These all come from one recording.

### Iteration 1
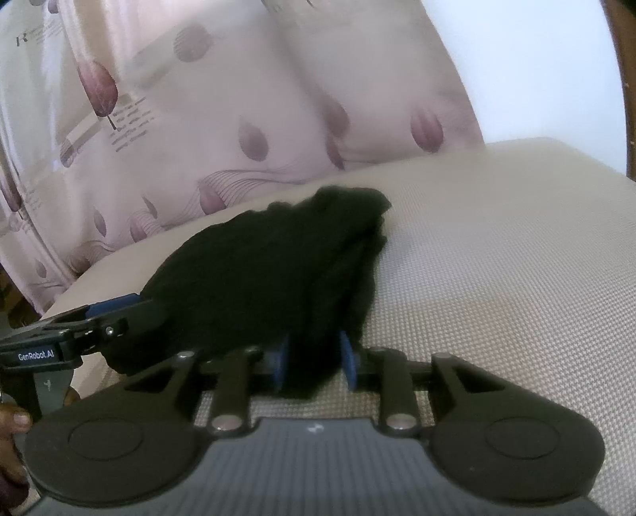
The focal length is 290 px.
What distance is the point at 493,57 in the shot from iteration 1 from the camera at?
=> ~0.343m

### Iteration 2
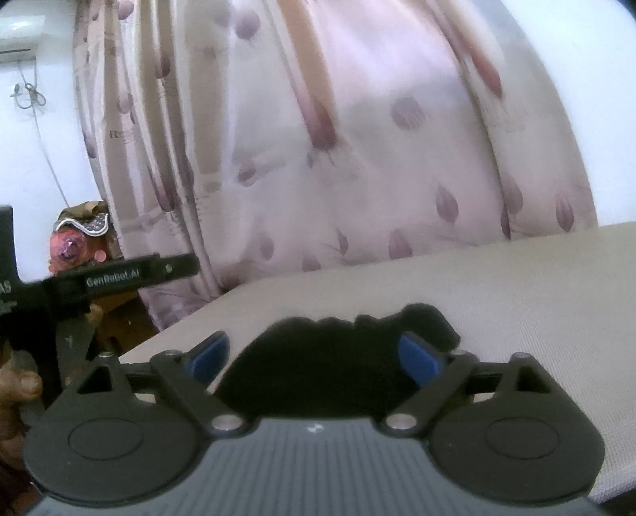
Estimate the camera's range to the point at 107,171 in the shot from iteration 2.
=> ~1.012m
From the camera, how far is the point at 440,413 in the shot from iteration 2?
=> ~0.060m
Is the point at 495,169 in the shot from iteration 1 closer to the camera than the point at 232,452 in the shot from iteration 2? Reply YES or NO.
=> NO
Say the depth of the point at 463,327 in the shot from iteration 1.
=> ~0.163m
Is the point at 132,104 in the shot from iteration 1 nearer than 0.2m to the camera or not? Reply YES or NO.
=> NO
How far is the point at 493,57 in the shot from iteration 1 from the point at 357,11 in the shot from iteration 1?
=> ~0.240m
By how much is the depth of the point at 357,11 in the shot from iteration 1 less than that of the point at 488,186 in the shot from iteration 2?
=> 0.266m
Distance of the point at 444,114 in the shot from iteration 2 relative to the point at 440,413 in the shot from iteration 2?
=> ~0.704m
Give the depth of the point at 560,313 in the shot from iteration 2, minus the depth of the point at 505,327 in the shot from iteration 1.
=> 0.150m
